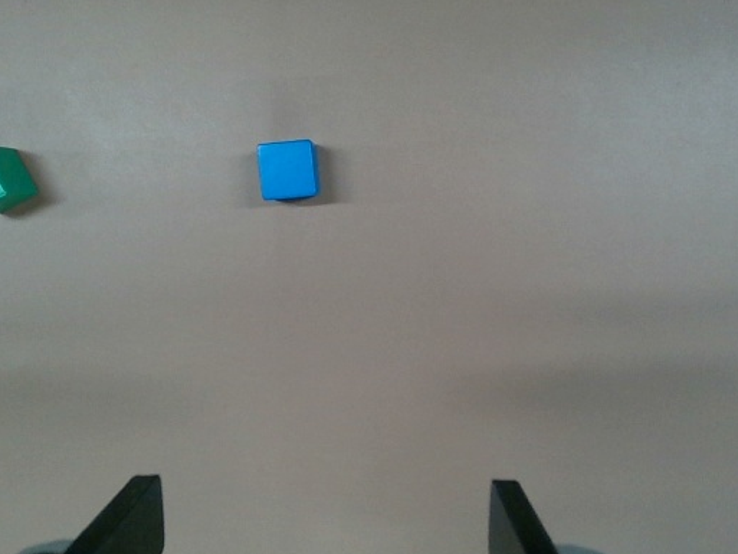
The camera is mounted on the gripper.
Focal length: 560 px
1. depth of the blue cube
Give it in cm. Don't guess: give "n/a" if it isn't shown.
~49.3 centimeters
